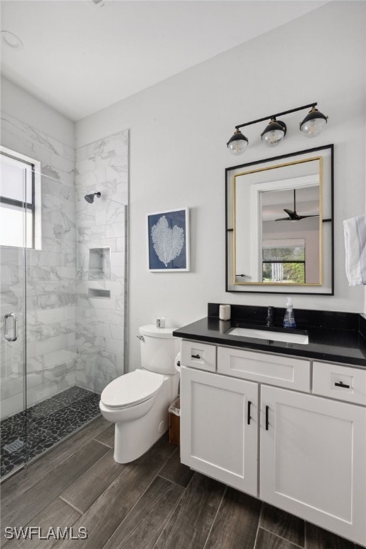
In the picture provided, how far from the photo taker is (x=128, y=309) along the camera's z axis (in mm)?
2307

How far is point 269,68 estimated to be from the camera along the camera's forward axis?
1.67m

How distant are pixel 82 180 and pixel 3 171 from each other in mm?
761

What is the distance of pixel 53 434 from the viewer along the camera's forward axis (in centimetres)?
182

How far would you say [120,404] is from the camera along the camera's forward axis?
1.47 m

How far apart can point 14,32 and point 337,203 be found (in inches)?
98.3

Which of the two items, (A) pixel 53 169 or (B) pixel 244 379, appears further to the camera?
(A) pixel 53 169

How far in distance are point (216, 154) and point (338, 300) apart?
1.34m

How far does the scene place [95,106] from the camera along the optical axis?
245 cm

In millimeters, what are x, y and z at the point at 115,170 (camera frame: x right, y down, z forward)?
(-666, -1025, 2375)

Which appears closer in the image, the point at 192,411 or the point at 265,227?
the point at 192,411

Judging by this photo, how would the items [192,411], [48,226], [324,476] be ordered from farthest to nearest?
1. [48,226]
2. [192,411]
3. [324,476]

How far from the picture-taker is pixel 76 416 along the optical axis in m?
2.04

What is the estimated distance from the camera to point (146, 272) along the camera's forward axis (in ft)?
7.20

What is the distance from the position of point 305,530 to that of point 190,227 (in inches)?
73.5

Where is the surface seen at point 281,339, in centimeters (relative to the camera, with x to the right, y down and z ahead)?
(59, 39, 145)

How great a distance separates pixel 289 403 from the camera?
112cm

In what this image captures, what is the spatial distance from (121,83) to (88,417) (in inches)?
115

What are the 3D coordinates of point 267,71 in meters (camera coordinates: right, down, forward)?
(0.59, -1.42, 1.68)

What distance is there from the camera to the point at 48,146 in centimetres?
241

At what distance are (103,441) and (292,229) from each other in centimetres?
202

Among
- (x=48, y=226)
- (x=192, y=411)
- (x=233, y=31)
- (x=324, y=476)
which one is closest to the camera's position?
(x=324, y=476)

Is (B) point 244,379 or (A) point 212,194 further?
(A) point 212,194
